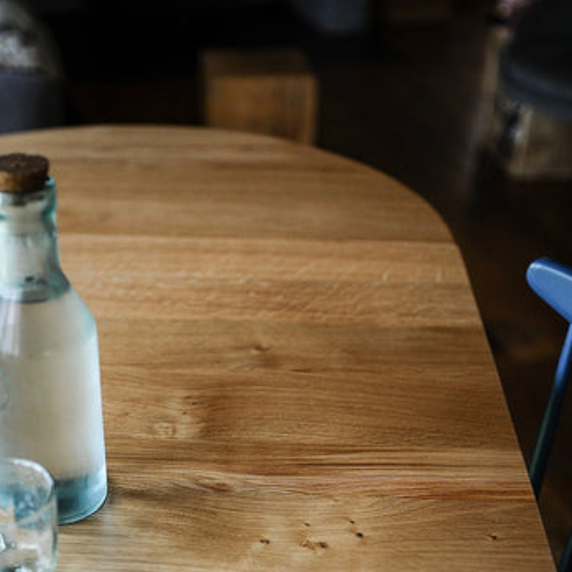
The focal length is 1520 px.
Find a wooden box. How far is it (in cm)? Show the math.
Location: (260, 92)
Edges: (201, 76), (316, 107)
Span in pixels = sqrt((316 - 201)^2 + (107 - 76)^2) = 119 px
True span: about 27.1 cm
Distance from the camera = focal length * true span / span in pixels = 1520 * 27.1 / 119 = 346.2 cm
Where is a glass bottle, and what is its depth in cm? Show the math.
Location: (38, 342)
Edges: (9, 155), (68, 520)
Span in pixels = sqrt((68 - 9)^2 + (520 - 155)^2) = 370 px
True span: about 25.0 cm
Distance from the camera = focal length * true span / span in pixels = 1520 * 25.0 / 370 = 102.7 cm
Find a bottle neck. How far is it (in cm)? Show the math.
Location: (25, 244)
Edges: (17, 194), (35, 301)
Span in pixels = sqrt((35 - 17)^2 + (301 - 194)^2) = 109 px
True span: about 7.1 cm
Distance from the camera = focal length * true span / span in pixels = 1520 * 7.1 / 109 = 99.0 cm
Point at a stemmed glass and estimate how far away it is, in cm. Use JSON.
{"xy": [5, 546], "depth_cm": 105.5}
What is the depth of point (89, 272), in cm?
143.3
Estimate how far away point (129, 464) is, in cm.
116.2
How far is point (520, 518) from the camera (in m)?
1.106
